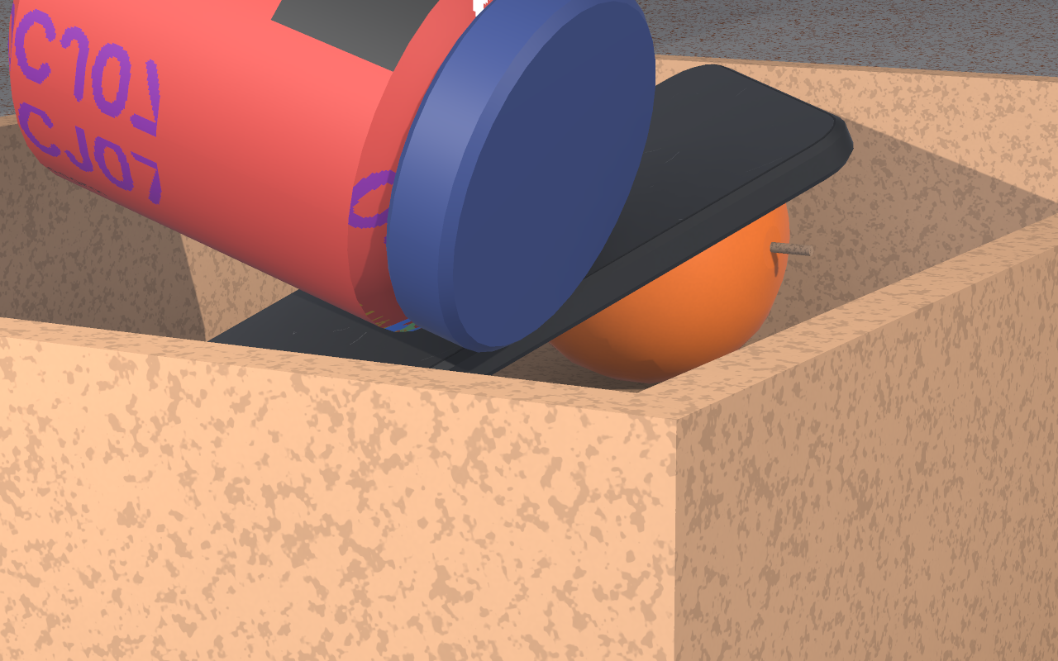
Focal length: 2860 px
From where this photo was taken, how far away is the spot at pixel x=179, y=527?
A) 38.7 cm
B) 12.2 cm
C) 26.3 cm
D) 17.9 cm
A
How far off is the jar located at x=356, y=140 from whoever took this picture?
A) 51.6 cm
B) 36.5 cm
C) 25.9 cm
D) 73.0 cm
A
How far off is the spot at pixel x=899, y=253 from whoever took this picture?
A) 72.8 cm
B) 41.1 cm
A
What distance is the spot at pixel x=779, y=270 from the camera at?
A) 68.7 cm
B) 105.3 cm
A
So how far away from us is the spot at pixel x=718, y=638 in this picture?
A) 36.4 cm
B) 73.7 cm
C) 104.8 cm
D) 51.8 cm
A
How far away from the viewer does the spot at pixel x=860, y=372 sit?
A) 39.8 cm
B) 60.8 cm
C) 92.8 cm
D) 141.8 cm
A
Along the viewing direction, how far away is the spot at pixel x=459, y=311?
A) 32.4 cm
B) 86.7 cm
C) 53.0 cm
C
